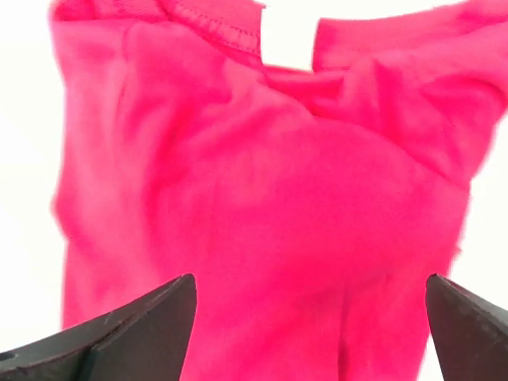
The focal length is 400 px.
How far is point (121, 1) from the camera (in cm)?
19.9
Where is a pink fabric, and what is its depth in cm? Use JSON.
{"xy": [308, 193], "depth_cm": 20.6}
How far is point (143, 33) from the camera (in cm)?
18.9
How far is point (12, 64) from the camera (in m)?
0.220
